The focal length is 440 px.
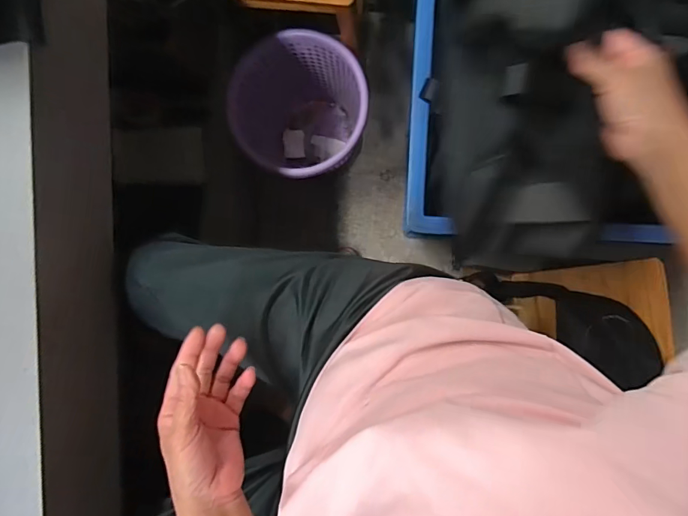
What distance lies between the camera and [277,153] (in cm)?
106.7

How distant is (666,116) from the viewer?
352 mm

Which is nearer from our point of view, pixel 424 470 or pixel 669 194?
pixel 424 470

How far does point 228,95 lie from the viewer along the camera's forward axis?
2.801 feet

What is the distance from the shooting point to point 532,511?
16.3 centimetres

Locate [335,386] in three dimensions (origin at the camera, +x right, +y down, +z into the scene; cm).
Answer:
(-0.7, 11.5, 39.5)

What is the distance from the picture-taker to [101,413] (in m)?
0.500

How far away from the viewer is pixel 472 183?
438 mm

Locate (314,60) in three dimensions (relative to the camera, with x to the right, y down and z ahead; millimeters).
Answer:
(-63, -414, 927)

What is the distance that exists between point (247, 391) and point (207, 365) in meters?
0.047

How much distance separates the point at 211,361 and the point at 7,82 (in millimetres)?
318

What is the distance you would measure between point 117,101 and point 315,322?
26.08 inches

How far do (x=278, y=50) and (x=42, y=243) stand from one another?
66.6cm

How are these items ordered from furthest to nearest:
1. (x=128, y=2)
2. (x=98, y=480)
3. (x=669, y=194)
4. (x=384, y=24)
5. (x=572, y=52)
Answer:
(x=384, y=24) → (x=128, y=2) → (x=98, y=480) → (x=572, y=52) → (x=669, y=194)

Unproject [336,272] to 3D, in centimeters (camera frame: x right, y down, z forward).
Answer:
(-0.8, 1.5, 48.0)

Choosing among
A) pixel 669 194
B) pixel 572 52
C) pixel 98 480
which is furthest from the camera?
pixel 98 480

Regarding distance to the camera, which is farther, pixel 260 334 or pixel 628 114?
pixel 260 334

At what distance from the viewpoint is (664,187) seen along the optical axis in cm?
35.4

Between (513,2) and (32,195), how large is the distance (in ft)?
1.566

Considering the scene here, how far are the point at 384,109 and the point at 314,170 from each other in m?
0.358

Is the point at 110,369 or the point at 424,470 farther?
the point at 110,369

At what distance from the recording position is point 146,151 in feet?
3.001

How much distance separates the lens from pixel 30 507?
16.17 inches
